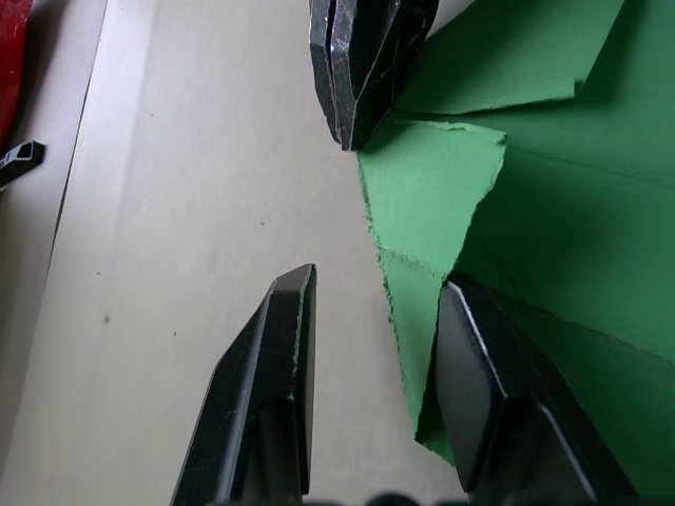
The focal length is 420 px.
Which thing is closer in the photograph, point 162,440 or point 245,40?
point 162,440

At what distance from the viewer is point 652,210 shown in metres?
0.087

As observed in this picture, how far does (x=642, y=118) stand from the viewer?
0.302 ft

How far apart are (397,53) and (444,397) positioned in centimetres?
8.7

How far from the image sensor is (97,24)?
274mm

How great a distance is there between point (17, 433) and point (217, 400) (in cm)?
18.2

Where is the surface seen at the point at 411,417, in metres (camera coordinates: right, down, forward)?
(0.017, 0.039, 0.096)

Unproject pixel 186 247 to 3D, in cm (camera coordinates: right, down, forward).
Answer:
(-5.9, -0.2, 16.1)

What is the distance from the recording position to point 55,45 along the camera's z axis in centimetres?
30.5

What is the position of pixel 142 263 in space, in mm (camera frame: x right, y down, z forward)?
(-81, 5, 172)

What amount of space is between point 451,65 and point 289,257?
75 millimetres

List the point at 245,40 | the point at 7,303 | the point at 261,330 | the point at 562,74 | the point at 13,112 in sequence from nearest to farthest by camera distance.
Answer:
the point at 261,330 → the point at 562,74 → the point at 245,40 → the point at 7,303 → the point at 13,112

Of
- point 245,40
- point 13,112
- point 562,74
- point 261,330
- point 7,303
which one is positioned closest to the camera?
point 261,330

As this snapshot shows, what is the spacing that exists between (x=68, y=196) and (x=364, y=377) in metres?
0.204

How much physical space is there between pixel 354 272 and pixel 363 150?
38 millimetres

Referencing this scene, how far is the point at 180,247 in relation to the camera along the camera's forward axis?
6.39 inches

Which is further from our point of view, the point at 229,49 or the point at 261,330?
the point at 229,49

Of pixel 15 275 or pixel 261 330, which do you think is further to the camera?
pixel 15 275

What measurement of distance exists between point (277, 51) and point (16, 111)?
25.7 cm

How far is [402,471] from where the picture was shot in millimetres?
95

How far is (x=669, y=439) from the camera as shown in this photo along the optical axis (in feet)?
0.251

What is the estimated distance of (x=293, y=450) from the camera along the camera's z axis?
66 millimetres

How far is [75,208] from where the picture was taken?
21.6 centimetres
